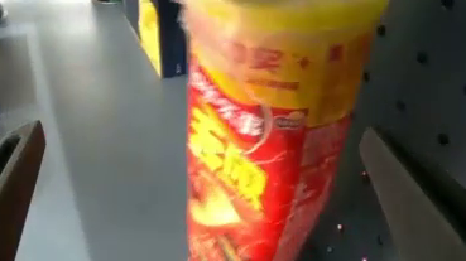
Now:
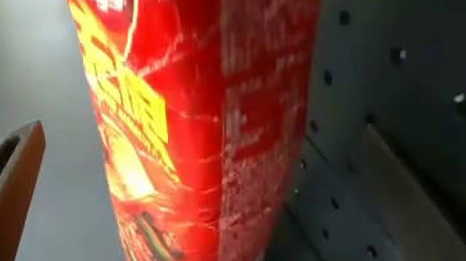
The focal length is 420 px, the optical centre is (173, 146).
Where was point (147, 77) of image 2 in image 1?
[259, 165]
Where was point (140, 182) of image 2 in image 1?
[228, 214]
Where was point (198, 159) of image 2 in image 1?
[279, 205]
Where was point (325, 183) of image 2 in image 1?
[332, 217]
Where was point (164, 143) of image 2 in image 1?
[258, 195]
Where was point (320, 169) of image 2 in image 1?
[329, 208]
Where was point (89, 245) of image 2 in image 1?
[155, 257]
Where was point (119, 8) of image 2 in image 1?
[254, 136]
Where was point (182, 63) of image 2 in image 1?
[280, 162]
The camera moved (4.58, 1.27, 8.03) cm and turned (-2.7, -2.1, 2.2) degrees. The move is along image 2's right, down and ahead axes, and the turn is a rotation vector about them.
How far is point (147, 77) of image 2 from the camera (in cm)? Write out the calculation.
In image 1: (259, 165)
Lens distortion: small
Corrected for the turn = (259, 165) rotated by (2.7, 2.1, -2.2) degrees = (275, 142)
Shift in x = 275 - 147 = 128 px
Pixels from centre = 275 - 173 = 102 px
Depth = (focal length · move right - pixels from centre · move ahead) / shift = (420 · 4.58 - 102 · 8.03) / 128 = (1923.6 - 819.06) / 128 = 1104.54 / 128 = 8.6 cm
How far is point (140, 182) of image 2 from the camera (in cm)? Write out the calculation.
In image 1: (228, 214)
Lens distortion: small
Corrected for the turn = (228, 214) rotated by (2.7, 2.1, -2.2) degrees = (246, 192)
Shift in x = 246 - 140 = 106 px
Pixels from centre = 246 - 173 = 73 px
Depth = (focal length · move right - pixels from centre · move ahead) / shift = (420 · 4.58 - 73 · 8.03) / 106 = (1923.6 - 586.19) / 106 = 1337.41 / 106 = 12.6 cm
